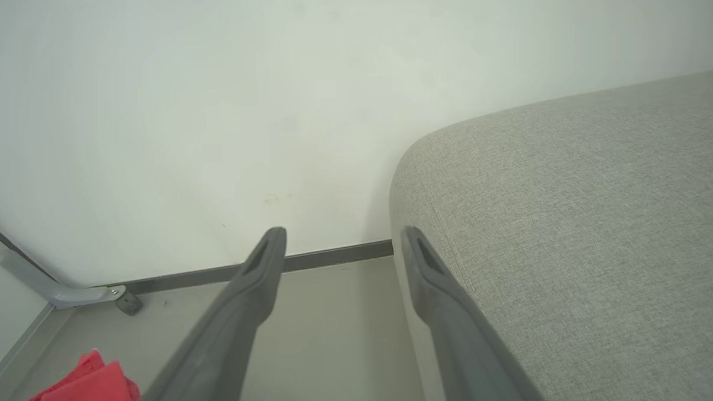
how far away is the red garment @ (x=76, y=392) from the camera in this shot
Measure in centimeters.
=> 26.7 cm
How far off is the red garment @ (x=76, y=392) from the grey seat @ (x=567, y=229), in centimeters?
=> 48.7 cm
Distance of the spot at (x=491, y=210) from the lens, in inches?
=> 10.0 in
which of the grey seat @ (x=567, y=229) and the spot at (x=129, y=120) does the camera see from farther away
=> the spot at (x=129, y=120)
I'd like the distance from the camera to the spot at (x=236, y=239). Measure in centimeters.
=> 64.9 cm
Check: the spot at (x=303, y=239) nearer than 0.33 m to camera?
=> no
